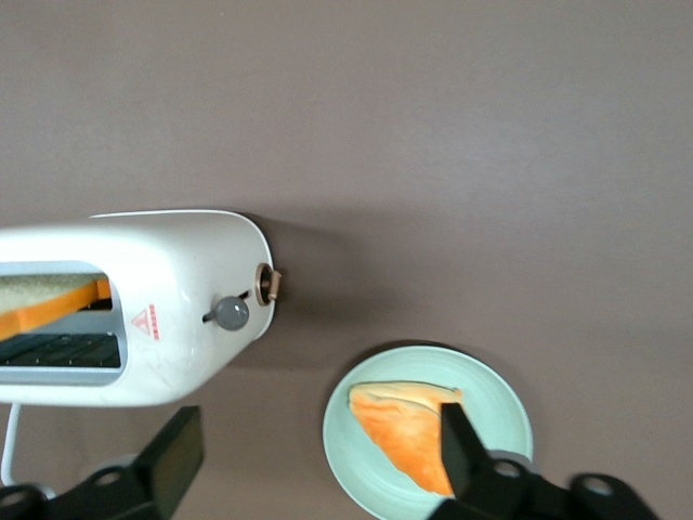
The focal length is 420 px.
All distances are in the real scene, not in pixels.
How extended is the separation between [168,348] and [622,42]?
0.429 meters

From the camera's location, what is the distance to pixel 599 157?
36.3cm

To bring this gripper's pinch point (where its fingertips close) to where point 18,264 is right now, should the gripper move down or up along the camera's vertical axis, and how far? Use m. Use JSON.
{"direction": "up", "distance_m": 0.051}

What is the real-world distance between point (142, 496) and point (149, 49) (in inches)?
17.20

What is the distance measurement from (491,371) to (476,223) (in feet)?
0.447

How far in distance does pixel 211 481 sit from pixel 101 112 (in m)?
0.422

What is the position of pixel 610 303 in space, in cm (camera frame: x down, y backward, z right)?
(4.0, -38.1, 23.8)

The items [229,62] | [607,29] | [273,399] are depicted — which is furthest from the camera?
[273,399]

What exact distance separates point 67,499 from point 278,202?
13.27 inches

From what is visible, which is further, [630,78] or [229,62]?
[229,62]

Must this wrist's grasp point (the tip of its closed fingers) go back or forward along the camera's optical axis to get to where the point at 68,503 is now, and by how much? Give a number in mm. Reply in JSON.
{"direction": "back", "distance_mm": 62}

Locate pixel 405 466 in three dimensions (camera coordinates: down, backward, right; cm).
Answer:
(19.3, -38.9, 5.1)

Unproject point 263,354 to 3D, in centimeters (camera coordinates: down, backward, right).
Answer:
(9.9, -44.1, -9.3)

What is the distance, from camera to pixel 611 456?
1.322 ft

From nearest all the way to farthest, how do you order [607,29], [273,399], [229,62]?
[607,29] < [229,62] < [273,399]

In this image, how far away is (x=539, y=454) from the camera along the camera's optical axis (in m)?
0.413

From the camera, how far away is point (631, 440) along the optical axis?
1.305 ft

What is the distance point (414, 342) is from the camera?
0.415 metres

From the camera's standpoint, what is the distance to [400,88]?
37.9 centimetres

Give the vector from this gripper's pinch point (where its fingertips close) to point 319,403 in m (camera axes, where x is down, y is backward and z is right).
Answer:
(0.097, -0.286, -0.023)

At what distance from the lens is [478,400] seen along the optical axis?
40.8 centimetres

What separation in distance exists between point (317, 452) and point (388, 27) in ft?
1.411

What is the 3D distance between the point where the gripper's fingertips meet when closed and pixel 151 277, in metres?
0.171

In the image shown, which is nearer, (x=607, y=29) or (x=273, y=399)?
(x=607, y=29)

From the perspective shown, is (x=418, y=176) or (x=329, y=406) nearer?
(x=418, y=176)

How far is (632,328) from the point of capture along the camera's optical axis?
1.252ft

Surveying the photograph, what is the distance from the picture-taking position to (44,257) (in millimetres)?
278
